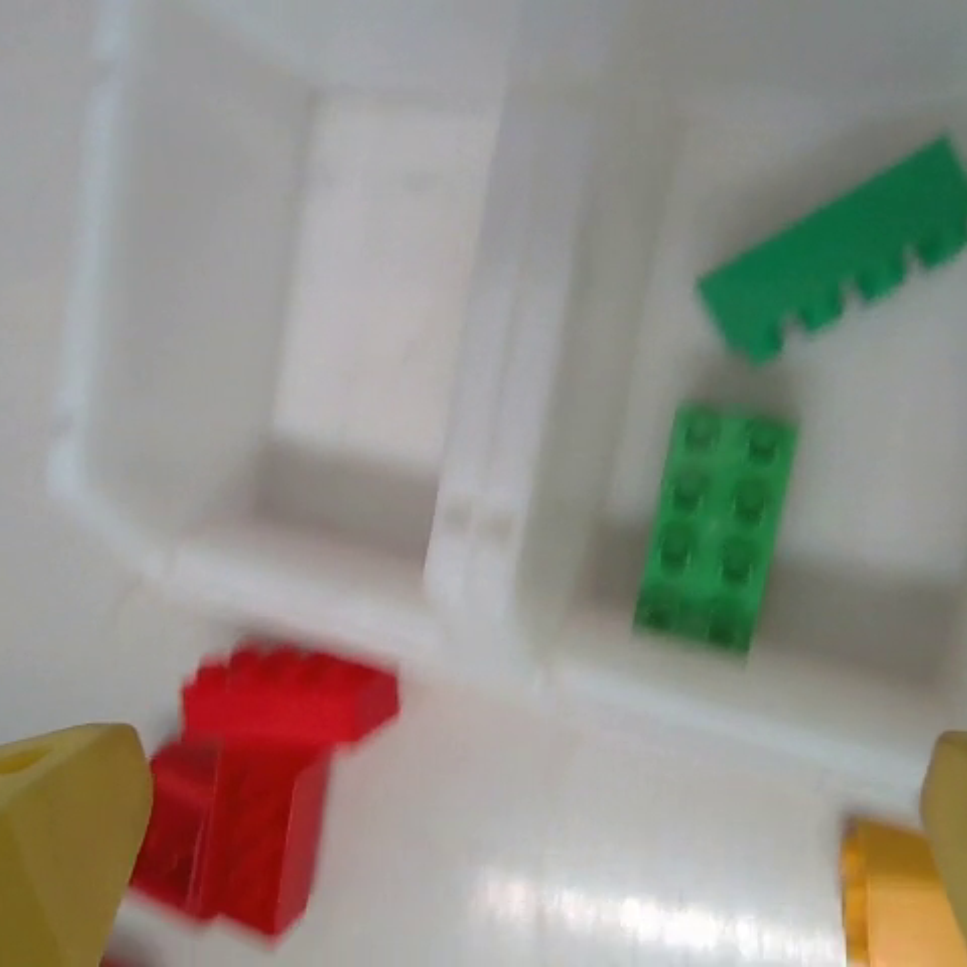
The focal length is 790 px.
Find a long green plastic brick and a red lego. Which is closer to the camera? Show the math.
Long green plastic brick: at (915, 210), depth ~ 18.1 cm
Red lego: at (293, 696), depth ~ 24.3 cm
Compare the depths: 18.1 < 24.3
Closer: long green plastic brick
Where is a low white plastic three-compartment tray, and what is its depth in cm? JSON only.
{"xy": [391, 341], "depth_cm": 25.9}
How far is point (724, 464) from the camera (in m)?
0.206
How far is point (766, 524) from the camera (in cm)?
20.3
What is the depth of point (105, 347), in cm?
22.2
